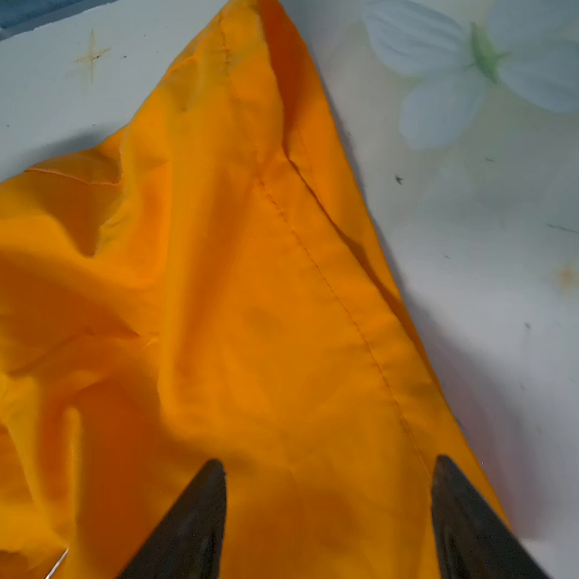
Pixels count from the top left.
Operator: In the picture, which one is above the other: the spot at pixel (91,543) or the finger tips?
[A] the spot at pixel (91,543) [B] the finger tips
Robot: B
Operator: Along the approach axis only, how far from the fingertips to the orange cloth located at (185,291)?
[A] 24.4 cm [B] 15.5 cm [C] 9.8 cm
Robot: C
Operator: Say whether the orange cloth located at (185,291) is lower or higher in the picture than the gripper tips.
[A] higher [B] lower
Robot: A
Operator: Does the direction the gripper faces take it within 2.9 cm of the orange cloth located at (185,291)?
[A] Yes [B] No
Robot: B
